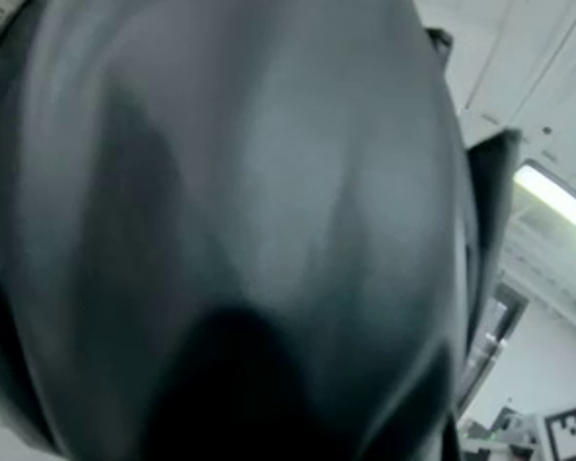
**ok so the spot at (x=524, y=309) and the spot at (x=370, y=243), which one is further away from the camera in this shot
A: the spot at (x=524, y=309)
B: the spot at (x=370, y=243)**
A

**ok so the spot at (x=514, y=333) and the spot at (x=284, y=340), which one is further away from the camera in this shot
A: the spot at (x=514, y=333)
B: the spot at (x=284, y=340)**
A

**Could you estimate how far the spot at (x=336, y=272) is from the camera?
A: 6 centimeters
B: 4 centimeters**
A

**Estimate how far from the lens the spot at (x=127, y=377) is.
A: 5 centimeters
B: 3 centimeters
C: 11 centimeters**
A

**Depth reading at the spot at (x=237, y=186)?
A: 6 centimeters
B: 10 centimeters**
A

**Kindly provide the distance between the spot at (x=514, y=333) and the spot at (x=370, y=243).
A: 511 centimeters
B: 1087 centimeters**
A

